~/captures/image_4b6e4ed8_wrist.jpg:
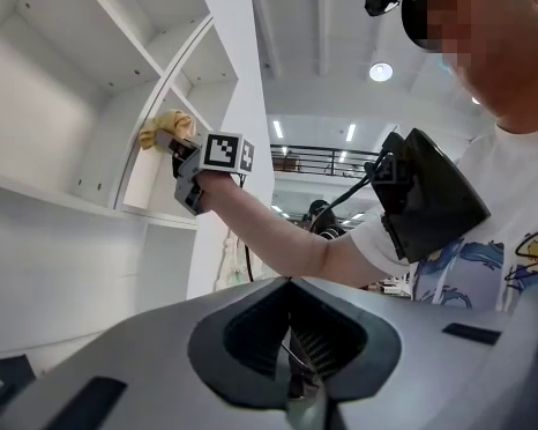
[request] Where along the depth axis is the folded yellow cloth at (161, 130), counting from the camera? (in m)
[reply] Judging by eye, the folded yellow cloth at (161, 130) is 0.29 m from the camera.
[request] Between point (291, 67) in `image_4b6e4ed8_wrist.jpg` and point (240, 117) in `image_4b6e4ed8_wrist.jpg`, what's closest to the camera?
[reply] Comparing point (291, 67) in `image_4b6e4ed8_wrist.jpg` with point (240, 117) in `image_4b6e4ed8_wrist.jpg`, the nearer to the camera is point (240, 117) in `image_4b6e4ed8_wrist.jpg`.
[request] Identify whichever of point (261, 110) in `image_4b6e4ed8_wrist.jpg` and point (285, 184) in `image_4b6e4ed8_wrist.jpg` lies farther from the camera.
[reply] Comparing point (285, 184) in `image_4b6e4ed8_wrist.jpg` and point (261, 110) in `image_4b6e4ed8_wrist.jpg`, the more distant object is point (285, 184) in `image_4b6e4ed8_wrist.jpg`.
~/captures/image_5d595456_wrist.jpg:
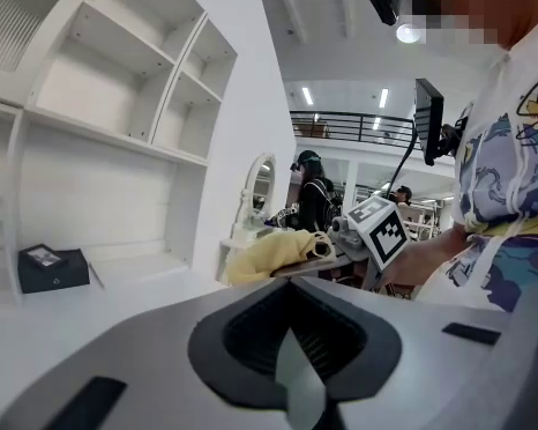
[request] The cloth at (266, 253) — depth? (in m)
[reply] Judging by eye, the cloth at (266, 253) is 0.23 m from the camera.
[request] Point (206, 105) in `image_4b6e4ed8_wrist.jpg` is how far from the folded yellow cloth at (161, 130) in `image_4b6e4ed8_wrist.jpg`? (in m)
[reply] Measured point to point, the folded yellow cloth at (161, 130) in `image_4b6e4ed8_wrist.jpg` and point (206, 105) in `image_4b6e4ed8_wrist.jpg` are 0.43 m apart.
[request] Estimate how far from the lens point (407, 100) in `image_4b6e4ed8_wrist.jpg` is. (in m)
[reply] The depth of point (407, 100) in `image_4b6e4ed8_wrist.jpg` is 3.28 m.
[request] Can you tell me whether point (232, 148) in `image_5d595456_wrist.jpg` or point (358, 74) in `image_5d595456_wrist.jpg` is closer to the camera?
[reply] When point (232, 148) in `image_5d595456_wrist.jpg` and point (358, 74) in `image_5d595456_wrist.jpg` are compared by distance to the camera, the closer is point (232, 148) in `image_5d595456_wrist.jpg`.
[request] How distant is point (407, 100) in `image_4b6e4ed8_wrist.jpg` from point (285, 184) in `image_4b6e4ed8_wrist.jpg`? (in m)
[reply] The 3D distance between point (285, 184) in `image_4b6e4ed8_wrist.jpg` and point (407, 100) in `image_4b6e4ed8_wrist.jpg` comes to 4.21 m.
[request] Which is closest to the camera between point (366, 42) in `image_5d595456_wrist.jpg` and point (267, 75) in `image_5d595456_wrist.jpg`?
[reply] Checking point (366, 42) in `image_5d595456_wrist.jpg` against point (267, 75) in `image_5d595456_wrist.jpg`, the one with less depth is point (267, 75) in `image_5d595456_wrist.jpg`.
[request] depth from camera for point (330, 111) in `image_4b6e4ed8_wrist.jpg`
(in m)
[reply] The camera sees point (330, 111) in `image_4b6e4ed8_wrist.jpg` at a depth of 4.22 m.
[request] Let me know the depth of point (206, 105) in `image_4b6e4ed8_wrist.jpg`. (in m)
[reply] The camera sees point (206, 105) in `image_4b6e4ed8_wrist.jpg` at a depth of 0.62 m.
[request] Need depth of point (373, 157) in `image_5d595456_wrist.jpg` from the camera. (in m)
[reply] Along the camera's viewing axis, point (373, 157) in `image_5d595456_wrist.jpg` is 3.57 m out.
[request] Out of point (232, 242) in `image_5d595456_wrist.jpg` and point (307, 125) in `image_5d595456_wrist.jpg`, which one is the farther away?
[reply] Given point (232, 242) in `image_5d595456_wrist.jpg` and point (307, 125) in `image_5d595456_wrist.jpg`, the farther one from the lens is point (307, 125) in `image_5d595456_wrist.jpg`.
